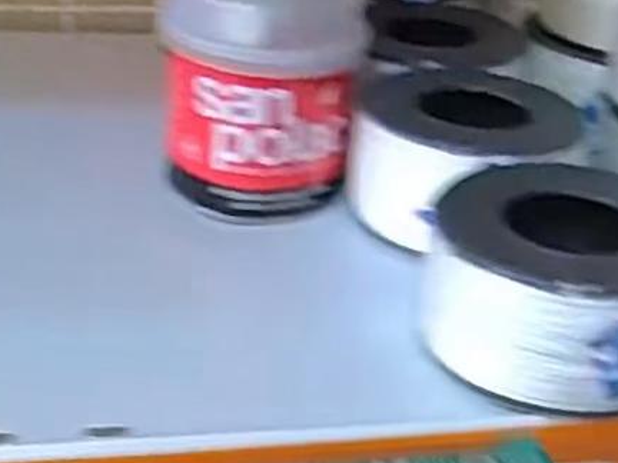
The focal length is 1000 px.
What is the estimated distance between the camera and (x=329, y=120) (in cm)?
37.1

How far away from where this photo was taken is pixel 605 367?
0.878 ft

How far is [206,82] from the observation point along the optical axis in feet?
1.169

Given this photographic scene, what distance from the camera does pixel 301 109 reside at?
361mm

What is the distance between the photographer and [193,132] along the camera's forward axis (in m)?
0.371

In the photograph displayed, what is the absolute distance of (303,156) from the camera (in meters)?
0.369

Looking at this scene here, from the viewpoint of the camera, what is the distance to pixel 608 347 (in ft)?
0.862

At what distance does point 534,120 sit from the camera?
1.203 ft

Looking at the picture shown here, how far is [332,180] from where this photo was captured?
384 mm
